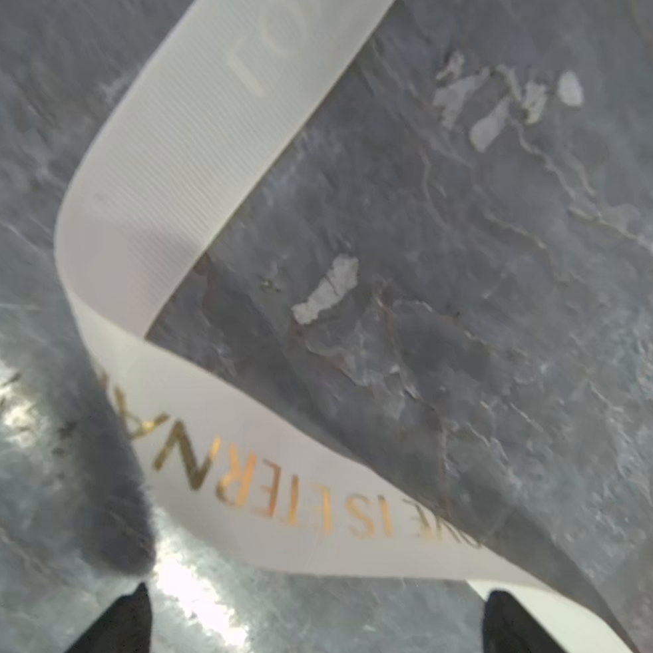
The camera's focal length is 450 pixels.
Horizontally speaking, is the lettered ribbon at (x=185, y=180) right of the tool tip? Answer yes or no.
no

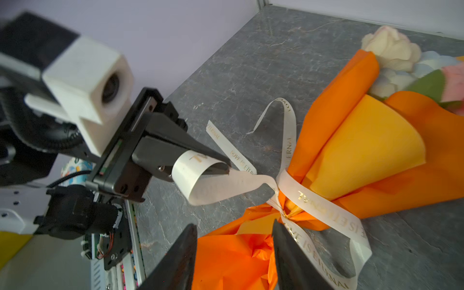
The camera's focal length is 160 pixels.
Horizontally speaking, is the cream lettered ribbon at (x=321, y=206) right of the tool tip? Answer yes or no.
yes

